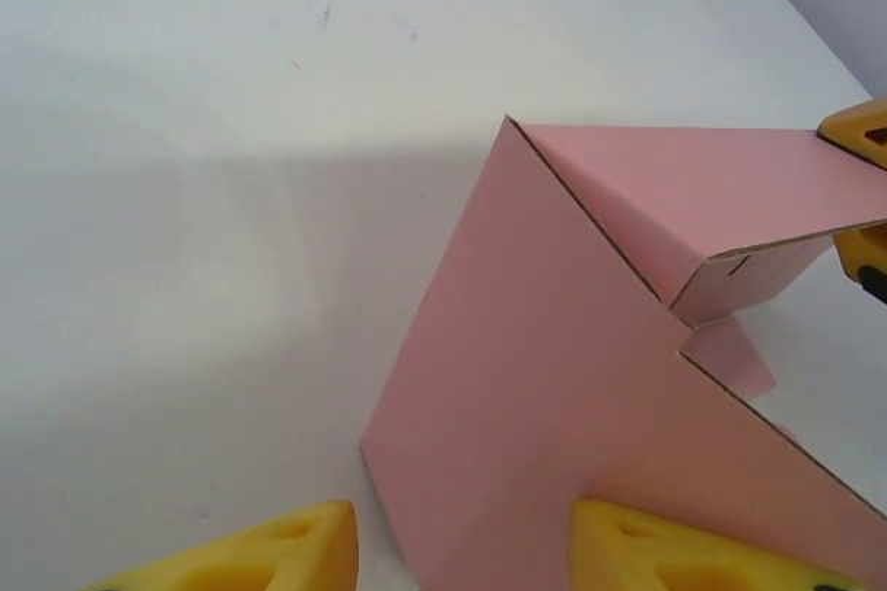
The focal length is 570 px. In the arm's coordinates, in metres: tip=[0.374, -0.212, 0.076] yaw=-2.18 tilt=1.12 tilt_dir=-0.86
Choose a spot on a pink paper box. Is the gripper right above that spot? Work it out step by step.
Pink paper box: pixel (556, 387)
Where the gripper would land: (357, 585)
Gap right in the picture ≈ 0.004 m
Gap up in the picture ≈ 0.017 m
Picture right, in the arm's axes = (cos(yaw), sin(yaw)) = (cos(-2.18), sin(-2.18)) = (-0.572, -0.820)
Picture up, in the arm's axes = (-sin(yaw), cos(yaw)) = (0.820, -0.572)
Move = gap right × picture right + gap up × picture up = 0.004 × (-0.572, -0.820) + 0.017 × (0.820, -0.572) = (0.012, -0.013) m
Target = tip + move = (0.374, -0.212) + (0.012, -0.013) = (0.386, -0.225) m
Length of the move = √(0.012² + (-0.013)²) = 0.018 m
Lined up (within 0.02 m)? 0.018 < 0.02, so yes
